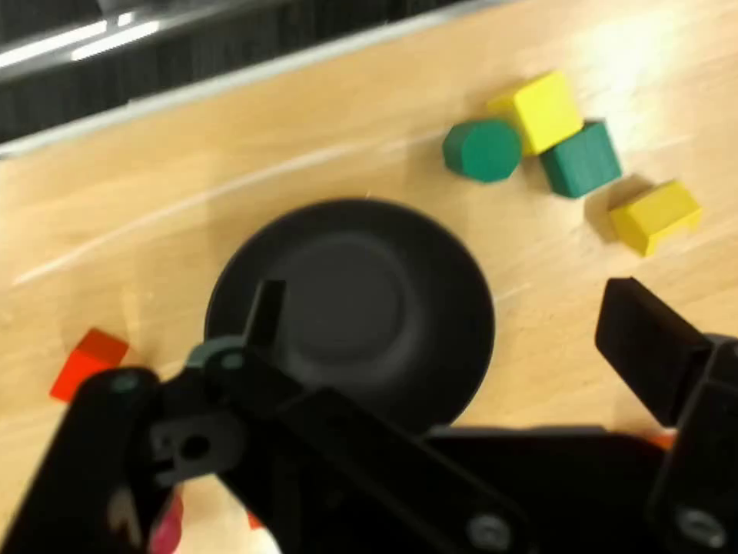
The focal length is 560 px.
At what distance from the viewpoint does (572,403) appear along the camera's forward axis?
44.4cm

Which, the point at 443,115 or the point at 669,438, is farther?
the point at 669,438

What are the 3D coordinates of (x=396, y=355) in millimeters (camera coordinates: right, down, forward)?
(19, 55, 396)

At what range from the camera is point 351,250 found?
1.228ft

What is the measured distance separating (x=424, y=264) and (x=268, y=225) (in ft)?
0.385

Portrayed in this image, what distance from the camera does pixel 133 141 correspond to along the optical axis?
34.0cm

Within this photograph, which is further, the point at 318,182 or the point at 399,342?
the point at 399,342

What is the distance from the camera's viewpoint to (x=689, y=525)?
68 mm

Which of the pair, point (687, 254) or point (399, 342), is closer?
point (399, 342)

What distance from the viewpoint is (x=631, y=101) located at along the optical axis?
0.384 m

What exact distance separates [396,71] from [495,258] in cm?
14.4

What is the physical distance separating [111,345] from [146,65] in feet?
2.493

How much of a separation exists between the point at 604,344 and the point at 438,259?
19.9cm

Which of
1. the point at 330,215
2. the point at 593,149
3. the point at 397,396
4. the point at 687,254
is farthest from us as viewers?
the point at 687,254

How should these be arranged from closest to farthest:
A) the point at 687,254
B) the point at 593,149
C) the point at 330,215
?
the point at 330,215 < the point at 593,149 < the point at 687,254

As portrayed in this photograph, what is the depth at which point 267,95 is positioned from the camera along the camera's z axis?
345 mm

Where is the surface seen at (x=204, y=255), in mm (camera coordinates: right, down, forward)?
(-107, -14, 365)

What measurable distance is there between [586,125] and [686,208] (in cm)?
8.5

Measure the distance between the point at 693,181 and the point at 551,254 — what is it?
113 mm

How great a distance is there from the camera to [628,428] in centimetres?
46.0

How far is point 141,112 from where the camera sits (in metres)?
0.337

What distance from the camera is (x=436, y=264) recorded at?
363mm

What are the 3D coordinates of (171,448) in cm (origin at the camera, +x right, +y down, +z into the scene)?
(-3.9, 3.4, 11.0)
